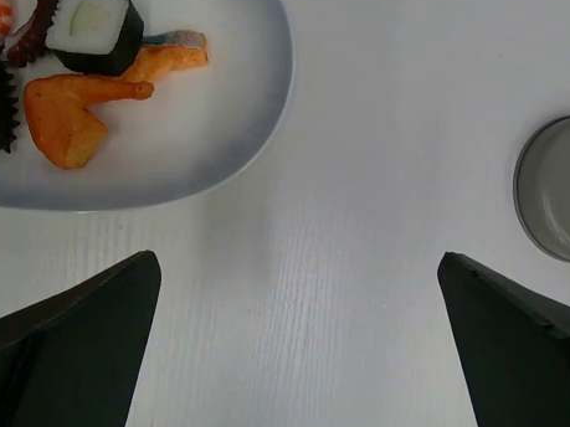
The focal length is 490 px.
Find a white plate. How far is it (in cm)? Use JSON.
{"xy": [173, 144], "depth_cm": 29.3}
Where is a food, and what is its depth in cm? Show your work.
Location: (67, 134)
Edges: (88, 76), (88, 160)
Apparent span = 160 - 76 = 84 px
Actual span ≈ 4.6 cm
Depth = focal length × actual span / apparent span = 490 × 4.6 / 84 = 26.8 cm
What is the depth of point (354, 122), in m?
0.326
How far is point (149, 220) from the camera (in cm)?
29.9
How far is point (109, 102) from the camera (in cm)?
28.7
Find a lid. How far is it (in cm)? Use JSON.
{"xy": [561, 199], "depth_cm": 33.2}
